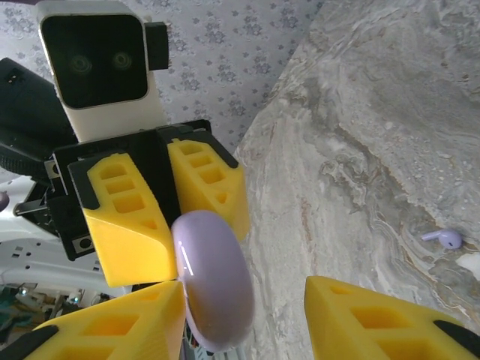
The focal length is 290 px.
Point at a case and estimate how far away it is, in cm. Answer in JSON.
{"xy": [214, 277], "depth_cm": 8.6}
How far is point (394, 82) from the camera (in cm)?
36.9
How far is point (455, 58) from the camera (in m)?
0.311
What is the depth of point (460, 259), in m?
0.240
